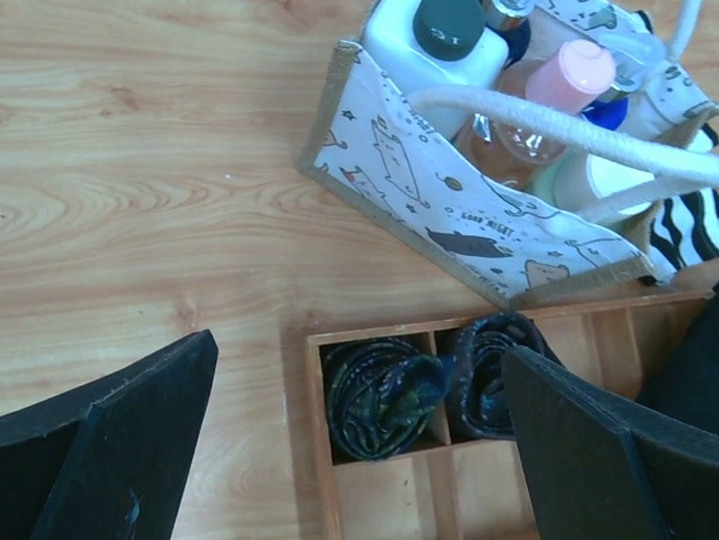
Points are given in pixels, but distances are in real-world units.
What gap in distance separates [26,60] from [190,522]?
0.360m

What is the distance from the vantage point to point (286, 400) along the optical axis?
366 mm

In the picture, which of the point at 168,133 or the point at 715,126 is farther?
the point at 715,126

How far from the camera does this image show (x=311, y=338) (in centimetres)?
33.4

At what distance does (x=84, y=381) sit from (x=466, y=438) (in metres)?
0.269

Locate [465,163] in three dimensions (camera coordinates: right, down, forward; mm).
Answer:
(56, -56, 264)

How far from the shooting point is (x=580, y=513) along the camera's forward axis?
0.094 m

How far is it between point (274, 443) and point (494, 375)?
0.548ft

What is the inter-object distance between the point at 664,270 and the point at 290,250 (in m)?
0.317

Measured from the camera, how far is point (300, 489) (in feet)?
1.166

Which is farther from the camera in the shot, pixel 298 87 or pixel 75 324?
pixel 298 87

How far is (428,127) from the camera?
260mm

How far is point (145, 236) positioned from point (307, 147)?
0.137 m

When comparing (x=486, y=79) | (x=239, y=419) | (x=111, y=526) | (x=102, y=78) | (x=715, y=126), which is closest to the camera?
(x=111, y=526)

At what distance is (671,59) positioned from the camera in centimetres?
30.9

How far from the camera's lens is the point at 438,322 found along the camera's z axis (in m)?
0.353

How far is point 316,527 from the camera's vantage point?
1.156ft

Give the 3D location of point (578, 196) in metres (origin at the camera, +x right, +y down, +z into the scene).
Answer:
(0.128, -0.043, 0.291)

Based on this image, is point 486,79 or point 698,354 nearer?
point 486,79

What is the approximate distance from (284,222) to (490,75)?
0.631 feet

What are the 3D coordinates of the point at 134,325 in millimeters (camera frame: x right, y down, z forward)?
(-162, 40, 354)

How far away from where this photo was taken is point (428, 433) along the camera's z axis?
1.173 feet

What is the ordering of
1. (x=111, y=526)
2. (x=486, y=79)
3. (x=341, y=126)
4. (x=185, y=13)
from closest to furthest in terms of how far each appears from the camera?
(x=111, y=526)
(x=486, y=79)
(x=341, y=126)
(x=185, y=13)
